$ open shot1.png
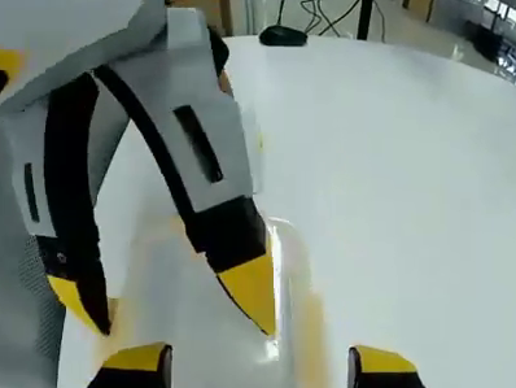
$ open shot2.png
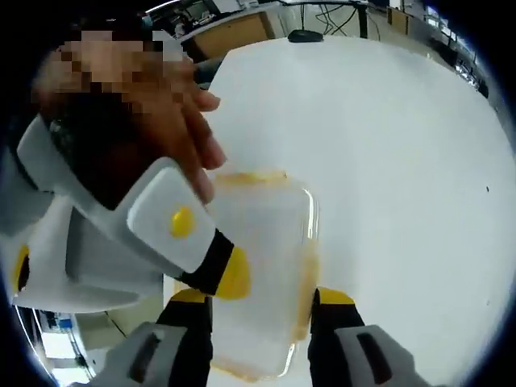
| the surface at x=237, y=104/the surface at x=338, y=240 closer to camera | surface at x=338, y=240 |
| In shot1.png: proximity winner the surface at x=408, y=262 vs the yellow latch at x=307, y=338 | yellow latch at x=307, y=338 |
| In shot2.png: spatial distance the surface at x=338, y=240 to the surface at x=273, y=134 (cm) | 17 |
